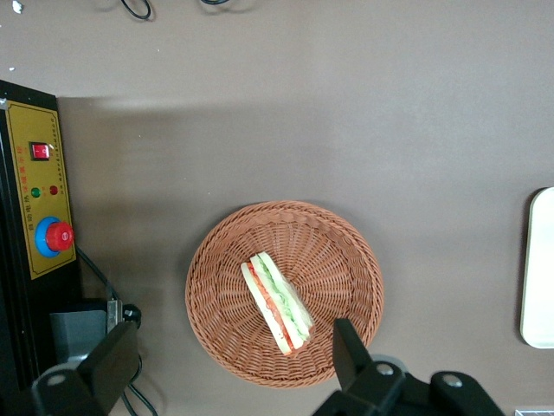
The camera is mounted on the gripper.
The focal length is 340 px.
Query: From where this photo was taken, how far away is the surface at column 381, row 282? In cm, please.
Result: 48.8 cm
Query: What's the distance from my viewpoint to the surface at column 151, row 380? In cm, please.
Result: 58.0 cm
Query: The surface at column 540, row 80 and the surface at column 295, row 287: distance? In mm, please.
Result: 479 mm
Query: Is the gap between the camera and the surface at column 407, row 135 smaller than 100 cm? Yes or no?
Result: Yes
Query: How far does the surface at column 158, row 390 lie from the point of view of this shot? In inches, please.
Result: 22.9 in
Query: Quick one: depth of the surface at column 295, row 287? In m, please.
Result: 0.533 m
